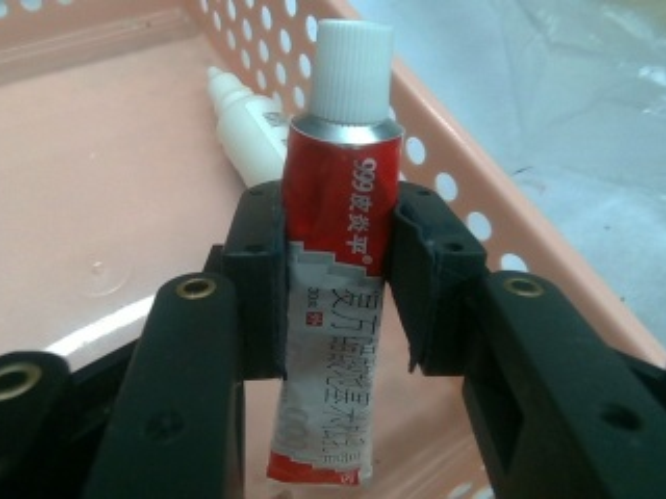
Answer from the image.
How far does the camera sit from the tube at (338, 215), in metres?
About 0.090 m
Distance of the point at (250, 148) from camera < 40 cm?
Yep
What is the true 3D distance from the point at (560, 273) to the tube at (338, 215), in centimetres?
About 6.1 cm
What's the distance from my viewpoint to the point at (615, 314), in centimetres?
About 10.8 cm
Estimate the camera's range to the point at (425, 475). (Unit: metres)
About 0.158 m
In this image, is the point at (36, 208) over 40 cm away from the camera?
Nope
